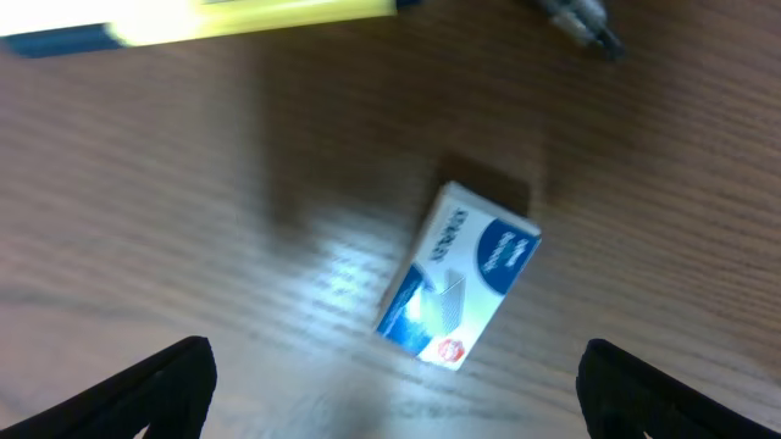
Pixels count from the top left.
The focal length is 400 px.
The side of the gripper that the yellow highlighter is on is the left.
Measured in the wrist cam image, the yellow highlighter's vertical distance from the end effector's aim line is 0.072 meters up.
